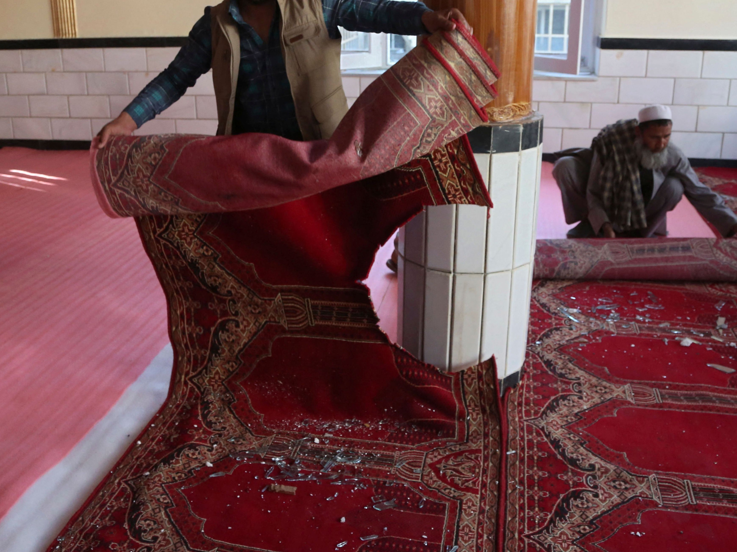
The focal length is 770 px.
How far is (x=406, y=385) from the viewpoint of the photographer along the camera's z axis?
2315 millimetres

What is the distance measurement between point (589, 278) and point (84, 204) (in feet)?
9.74

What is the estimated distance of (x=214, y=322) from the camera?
237 centimetres

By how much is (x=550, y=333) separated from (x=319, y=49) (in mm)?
1442

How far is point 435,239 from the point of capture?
2.30m

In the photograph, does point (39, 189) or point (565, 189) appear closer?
point (565, 189)

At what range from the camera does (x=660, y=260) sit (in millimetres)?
3478

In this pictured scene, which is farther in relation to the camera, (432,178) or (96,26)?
(96,26)

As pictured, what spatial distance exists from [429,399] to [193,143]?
3.29 ft

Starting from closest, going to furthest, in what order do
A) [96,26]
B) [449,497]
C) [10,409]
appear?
[449,497] → [10,409] → [96,26]

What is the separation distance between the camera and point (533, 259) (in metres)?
2.54

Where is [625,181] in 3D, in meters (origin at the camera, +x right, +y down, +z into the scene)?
(1.23, -0.45, 3.71)

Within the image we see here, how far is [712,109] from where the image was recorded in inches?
220

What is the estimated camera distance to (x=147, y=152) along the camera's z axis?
2020mm

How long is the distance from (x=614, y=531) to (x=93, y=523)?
4.12 feet

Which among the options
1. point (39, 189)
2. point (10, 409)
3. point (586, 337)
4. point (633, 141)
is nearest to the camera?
point (10, 409)

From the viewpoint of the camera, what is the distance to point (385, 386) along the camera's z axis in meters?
2.33

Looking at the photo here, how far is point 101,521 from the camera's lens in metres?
1.90

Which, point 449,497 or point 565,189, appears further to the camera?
point 565,189

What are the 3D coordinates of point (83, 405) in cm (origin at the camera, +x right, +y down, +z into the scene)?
(-89, 41, 244)

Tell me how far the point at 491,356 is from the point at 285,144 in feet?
3.14

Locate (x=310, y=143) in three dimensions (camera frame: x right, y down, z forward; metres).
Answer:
(-0.15, -0.33, 1.93)

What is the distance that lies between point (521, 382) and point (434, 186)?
889mm
